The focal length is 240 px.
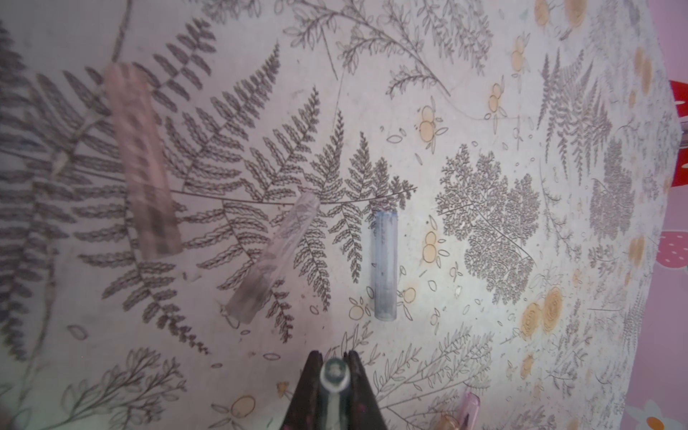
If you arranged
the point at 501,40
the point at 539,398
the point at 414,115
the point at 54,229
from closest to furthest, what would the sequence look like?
the point at 54,229, the point at 414,115, the point at 501,40, the point at 539,398

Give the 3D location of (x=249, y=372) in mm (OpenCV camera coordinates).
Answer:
(-31, 51, 87)

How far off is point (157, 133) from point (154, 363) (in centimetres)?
6.4

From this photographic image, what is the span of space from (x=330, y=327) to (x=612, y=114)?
0.334m

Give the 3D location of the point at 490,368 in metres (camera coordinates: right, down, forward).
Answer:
(0.110, 0.096, 0.169)

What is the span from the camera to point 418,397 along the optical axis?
0.134 metres

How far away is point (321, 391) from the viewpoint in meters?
0.069

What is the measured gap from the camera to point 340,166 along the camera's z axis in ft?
0.318

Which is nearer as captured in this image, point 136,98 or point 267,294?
point 136,98

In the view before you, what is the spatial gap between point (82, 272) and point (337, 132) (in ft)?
0.285

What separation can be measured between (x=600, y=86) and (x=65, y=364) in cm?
37.3

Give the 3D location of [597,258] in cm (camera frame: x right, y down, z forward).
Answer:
(27.9, 3.5, 25.5)

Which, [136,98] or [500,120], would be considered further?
[500,120]

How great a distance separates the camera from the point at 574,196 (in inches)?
8.29

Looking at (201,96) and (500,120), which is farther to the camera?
(500,120)

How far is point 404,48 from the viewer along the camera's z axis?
0.107 metres

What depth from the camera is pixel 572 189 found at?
20.7 centimetres

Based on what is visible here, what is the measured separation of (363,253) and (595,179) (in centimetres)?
27.1

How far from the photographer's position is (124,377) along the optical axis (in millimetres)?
69

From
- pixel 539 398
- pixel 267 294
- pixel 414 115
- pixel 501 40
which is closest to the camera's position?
pixel 267 294

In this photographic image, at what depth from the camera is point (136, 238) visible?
0.222ft

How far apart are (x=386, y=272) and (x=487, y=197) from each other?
0.299 feet

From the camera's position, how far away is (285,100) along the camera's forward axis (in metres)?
0.084
